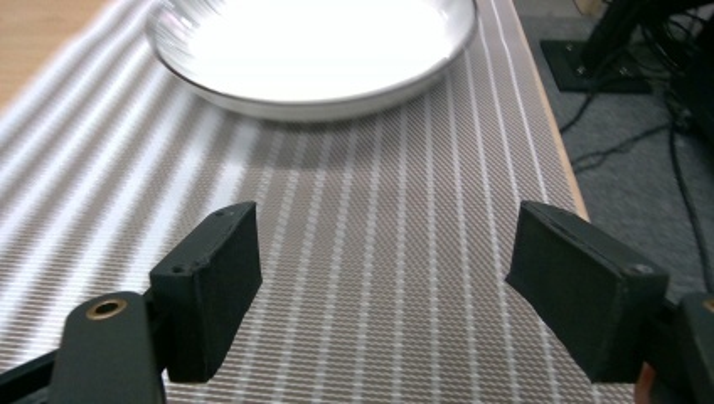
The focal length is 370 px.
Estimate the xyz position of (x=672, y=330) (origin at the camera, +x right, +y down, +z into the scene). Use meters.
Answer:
(0.055, 0.022, 0.062)

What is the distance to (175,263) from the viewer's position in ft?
0.227

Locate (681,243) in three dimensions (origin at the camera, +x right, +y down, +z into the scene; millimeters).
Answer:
(780, 96, 868)

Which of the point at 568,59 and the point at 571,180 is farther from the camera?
the point at 568,59

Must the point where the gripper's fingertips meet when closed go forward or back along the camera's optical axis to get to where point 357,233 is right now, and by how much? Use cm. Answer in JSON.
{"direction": "forward", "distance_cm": 4.3}

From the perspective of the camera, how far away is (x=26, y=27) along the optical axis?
0.860ft

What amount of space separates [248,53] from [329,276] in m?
0.160

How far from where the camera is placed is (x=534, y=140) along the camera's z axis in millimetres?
185

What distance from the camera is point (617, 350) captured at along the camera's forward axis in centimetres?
6.9

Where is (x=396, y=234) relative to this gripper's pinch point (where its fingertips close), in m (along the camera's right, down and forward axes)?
(0.008, 0.005, 0.042)

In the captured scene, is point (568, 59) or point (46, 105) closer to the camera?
point (46, 105)

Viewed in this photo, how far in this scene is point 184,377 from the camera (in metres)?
0.072

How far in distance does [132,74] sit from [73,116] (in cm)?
4.3

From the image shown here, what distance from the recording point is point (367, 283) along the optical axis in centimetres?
14.2

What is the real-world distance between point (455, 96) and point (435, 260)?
0.105m

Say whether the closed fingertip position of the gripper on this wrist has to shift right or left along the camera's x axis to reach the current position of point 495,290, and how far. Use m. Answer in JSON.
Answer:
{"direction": "right", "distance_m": 0.045}

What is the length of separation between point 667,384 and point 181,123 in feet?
0.702

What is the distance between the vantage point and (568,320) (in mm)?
79

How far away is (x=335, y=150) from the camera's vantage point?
0.602 feet

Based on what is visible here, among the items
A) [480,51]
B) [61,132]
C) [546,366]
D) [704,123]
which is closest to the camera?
[546,366]

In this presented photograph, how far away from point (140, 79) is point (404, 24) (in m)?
0.169

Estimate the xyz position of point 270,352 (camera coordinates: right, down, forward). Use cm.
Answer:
(-3.0, 5.3, 12.8)

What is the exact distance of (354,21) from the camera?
0.805 feet

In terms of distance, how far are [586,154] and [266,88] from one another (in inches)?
43.57

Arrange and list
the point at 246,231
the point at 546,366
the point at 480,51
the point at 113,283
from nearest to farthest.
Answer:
the point at 246,231, the point at 546,366, the point at 113,283, the point at 480,51

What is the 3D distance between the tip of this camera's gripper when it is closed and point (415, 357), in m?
0.049

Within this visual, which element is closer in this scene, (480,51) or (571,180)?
(571,180)
